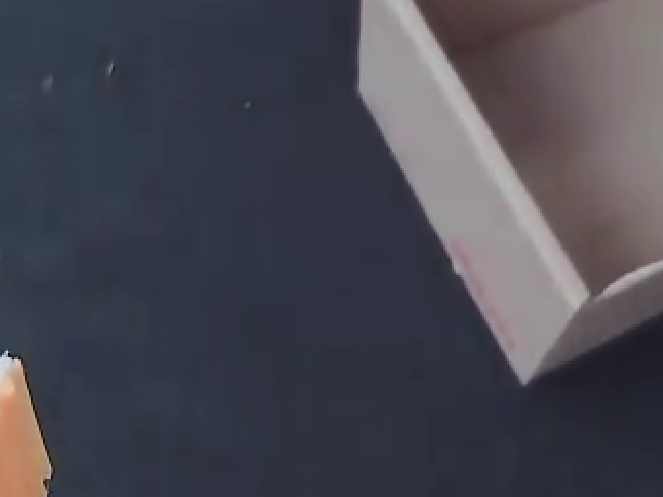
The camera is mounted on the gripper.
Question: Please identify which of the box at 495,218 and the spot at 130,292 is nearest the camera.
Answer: Should be the box at 495,218.

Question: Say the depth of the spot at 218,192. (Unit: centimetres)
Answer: Estimated at 41.0 centimetres.

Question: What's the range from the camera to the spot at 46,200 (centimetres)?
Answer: 40.8 centimetres.

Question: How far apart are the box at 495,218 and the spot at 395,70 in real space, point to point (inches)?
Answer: About 2.7 inches apart.

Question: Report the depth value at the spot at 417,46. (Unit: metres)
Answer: Somewhere near 0.333 metres.

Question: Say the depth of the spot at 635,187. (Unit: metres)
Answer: About 0.410 metres from the camera.

